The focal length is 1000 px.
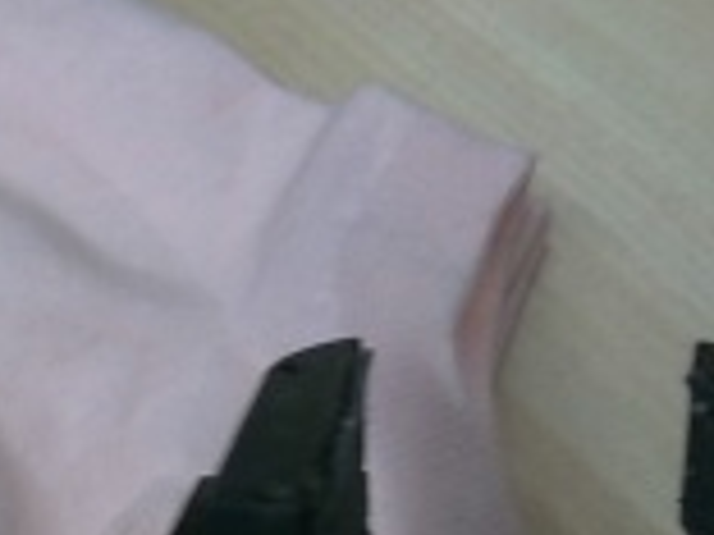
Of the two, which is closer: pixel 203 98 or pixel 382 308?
pixel 382 308

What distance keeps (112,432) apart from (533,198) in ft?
0.24

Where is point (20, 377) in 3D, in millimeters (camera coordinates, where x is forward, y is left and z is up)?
(136, 44, -15)

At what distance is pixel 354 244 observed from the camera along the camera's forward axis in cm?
11.9

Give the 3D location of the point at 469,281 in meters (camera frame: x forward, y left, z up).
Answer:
(0.115, -0.013, -0.002)

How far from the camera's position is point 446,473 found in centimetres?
11.0

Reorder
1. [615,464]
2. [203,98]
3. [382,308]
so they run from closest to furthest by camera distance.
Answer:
[382,308] < [615,464] < [203,98]

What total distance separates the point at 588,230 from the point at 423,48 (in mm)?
44

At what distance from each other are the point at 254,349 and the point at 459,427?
2.9 cm

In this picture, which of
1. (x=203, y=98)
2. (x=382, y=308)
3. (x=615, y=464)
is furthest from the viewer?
(x=203, y=98)

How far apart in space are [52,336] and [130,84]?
0.05m

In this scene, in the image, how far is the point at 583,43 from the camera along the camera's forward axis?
0.550 feet

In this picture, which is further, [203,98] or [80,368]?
[203,98]

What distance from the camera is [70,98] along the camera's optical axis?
16.9cm

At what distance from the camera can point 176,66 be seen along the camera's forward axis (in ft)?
0.55

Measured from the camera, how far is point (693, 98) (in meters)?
0.16

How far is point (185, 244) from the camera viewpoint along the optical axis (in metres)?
0.15

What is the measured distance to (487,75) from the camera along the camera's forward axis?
0.17 metres

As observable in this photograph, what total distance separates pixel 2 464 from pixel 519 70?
3.95 inches

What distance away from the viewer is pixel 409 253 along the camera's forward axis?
116mm

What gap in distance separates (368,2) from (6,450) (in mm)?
98

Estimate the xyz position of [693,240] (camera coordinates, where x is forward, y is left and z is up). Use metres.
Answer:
(0.150, -0.052, 0.004)
